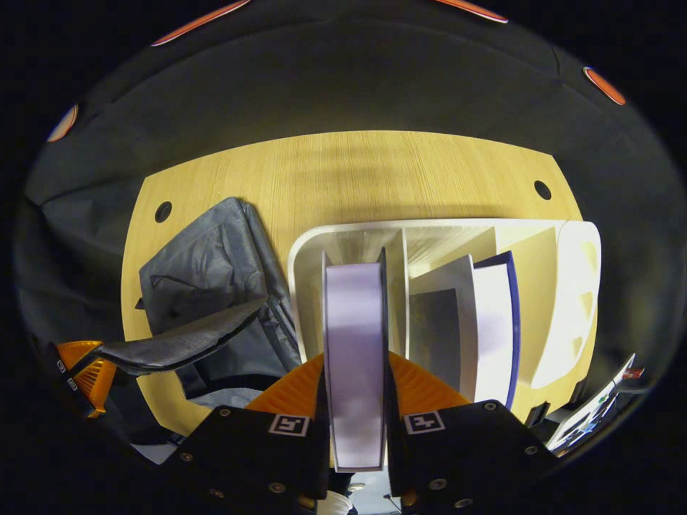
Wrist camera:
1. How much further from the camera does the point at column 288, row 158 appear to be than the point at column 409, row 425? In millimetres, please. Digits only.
350
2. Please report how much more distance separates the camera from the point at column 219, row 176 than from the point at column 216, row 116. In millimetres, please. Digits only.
122
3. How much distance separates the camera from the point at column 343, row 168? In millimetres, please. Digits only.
392
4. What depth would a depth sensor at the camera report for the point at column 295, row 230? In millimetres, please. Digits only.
372
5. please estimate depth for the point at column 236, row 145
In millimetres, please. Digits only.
415
